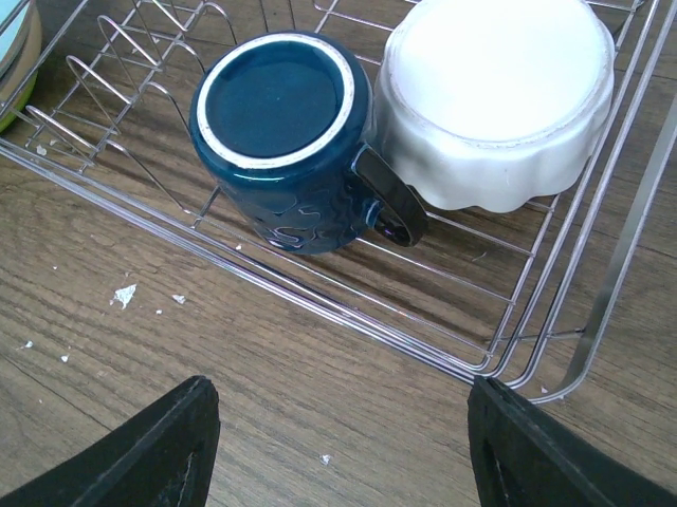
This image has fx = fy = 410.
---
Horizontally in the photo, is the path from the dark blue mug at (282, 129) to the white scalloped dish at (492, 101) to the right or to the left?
right
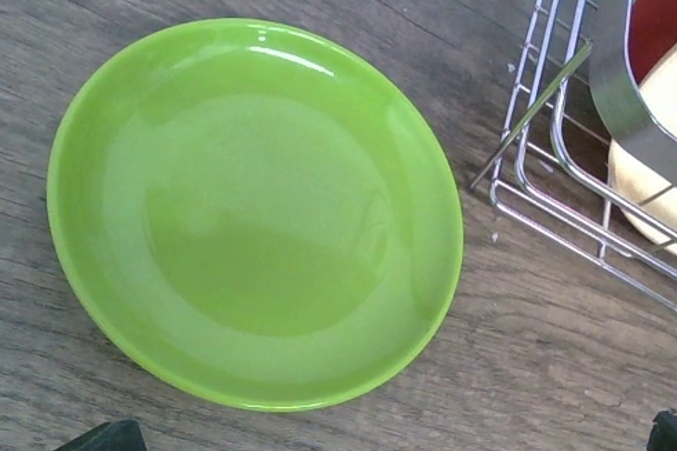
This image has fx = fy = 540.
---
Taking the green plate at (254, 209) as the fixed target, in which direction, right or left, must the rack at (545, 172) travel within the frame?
left
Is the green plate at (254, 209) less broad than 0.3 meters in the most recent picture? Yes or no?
yes
